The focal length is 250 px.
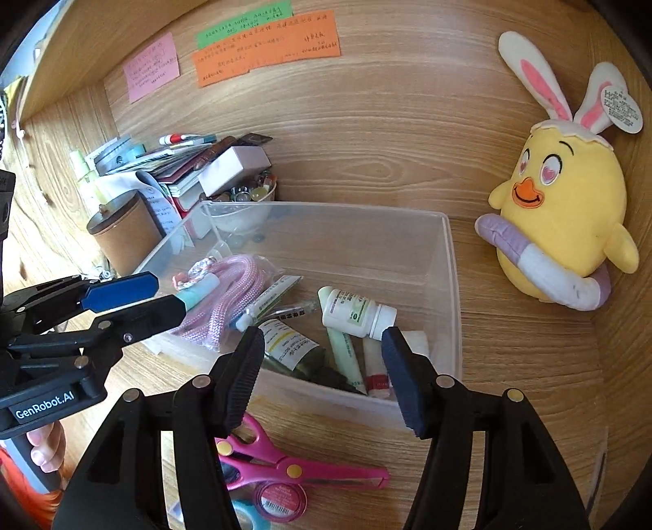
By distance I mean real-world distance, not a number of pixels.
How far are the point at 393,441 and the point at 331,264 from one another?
181mm

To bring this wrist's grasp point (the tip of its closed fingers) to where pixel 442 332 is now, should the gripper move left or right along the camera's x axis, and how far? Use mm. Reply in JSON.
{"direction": "right", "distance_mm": 74}

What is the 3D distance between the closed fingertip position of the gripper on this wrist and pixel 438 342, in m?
0.075

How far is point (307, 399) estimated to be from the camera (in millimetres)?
164

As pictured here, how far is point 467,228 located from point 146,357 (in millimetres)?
411

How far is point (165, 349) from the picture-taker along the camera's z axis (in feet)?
0.670

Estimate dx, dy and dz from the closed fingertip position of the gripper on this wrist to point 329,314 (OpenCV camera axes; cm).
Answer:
(0.5, -0.5, 5.0)

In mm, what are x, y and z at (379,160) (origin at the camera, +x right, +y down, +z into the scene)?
(73, -138, 287)

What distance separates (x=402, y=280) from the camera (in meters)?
0.241

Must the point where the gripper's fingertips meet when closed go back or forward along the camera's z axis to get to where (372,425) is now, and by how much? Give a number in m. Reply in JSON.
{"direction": "forward", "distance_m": 0.022}

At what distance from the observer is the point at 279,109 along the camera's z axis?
0.273m

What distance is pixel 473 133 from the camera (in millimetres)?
222

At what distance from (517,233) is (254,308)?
22.7cm

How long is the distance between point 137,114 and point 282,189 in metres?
0.334

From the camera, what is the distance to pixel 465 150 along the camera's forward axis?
0.239 metres

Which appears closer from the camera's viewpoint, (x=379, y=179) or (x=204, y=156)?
(x=204, y=156)

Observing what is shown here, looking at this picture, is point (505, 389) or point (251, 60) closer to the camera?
point (505, 389)

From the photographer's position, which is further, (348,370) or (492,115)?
(492,115)

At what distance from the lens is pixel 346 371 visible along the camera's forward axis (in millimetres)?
162

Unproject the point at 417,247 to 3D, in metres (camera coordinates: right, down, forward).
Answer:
(0.088, -0.021, 0.218)

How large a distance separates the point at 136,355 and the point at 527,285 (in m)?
0.400

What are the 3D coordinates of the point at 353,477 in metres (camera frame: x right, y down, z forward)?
(0.020, 0.129, 0.118)

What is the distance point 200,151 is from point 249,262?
0.188 meters

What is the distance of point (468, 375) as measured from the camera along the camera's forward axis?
162mm

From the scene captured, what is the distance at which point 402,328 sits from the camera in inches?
8.04

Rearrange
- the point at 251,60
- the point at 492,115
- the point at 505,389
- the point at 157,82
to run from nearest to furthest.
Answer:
the point at 505,389 → the point at 492,115 → the point at 251,60 → the point at 157,82

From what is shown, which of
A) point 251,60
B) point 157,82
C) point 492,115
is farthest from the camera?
point 157,82
